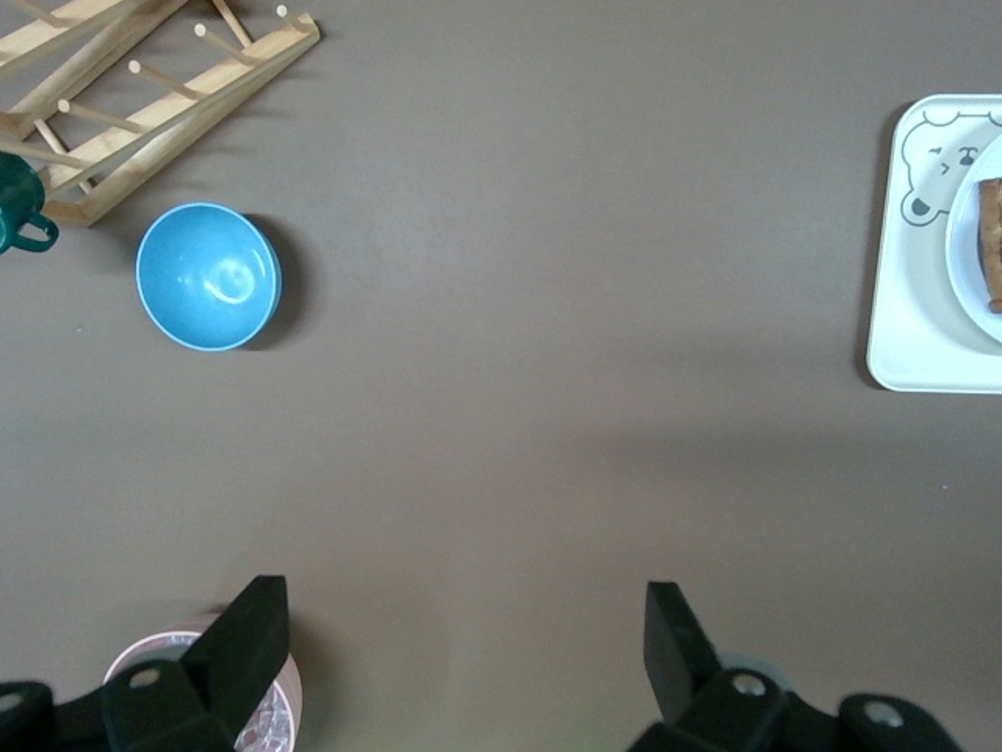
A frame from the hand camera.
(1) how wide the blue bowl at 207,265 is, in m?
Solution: Somewhere near 0.131 meters.
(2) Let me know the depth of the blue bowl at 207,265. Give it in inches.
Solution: Looks like 22.9 inches.
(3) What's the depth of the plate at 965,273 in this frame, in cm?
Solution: Looks like 53.3 centimeters.
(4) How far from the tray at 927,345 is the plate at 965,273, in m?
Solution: Around 0.073 meters.
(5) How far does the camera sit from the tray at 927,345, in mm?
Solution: The depth is 573 millimeters.
